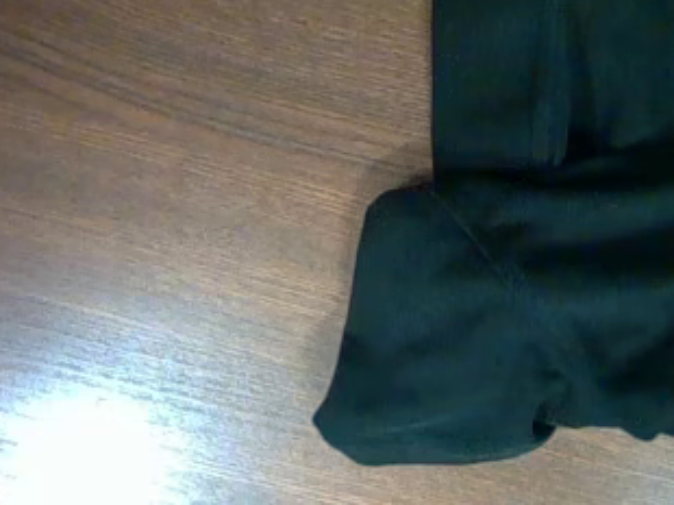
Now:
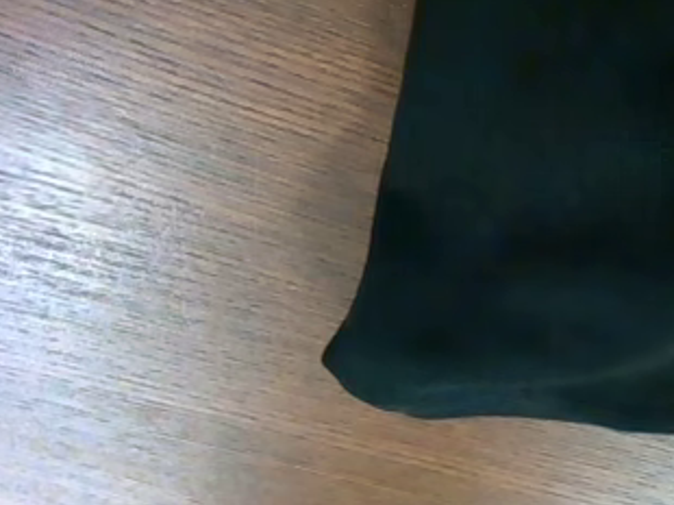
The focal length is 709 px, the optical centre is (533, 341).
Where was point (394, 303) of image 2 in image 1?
[347, 385]
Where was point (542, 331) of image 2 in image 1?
[416, 391]
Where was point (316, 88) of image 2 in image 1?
[316, 294]
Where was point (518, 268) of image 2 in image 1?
[403, 361]
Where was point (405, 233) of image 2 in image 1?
[353, 352]
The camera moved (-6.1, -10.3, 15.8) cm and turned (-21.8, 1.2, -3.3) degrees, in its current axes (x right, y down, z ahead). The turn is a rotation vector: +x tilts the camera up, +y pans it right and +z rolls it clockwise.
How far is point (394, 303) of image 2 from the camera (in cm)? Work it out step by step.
Same point in image 1: (347, 385)
Lens distortion: small
Without the rotation = (347, 385) rotated by (21.8, -1.2, 3.3) degrees = (326, 94)
Parallax in y = 94 - 303 = -209 px
Pixels from centre = 94 - 341 = -247 px
Depth = (focal length * move down - pixels from centre * move ahead) / parallax = (709 * (-10.3) - (-247) * 15.8) / (-209) = (-7302.7 - (-3902.6)) / (-209) = -3400.1 / (-209) = 16.3 cm
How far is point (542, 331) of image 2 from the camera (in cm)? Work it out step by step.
Same point in image 1: (416, 391)
Lens distortion: small
Without the rotation = (416, 391) rotated by (21.8, -1.2, 3.3) degrees = (400, 106)
Parallax in y = 106 - 331 = -225 px
Pixels from centre = 106 - 341 = -235 px
Depth = (focal length * move down - pixels from centre * move ahead) / parallax = (709 * (-10.3) - (-235) * 15.8) / (-225) = (-7302.7 - (-3713)) / (-225) = -3589.7 / (-225) = 16.0 cm
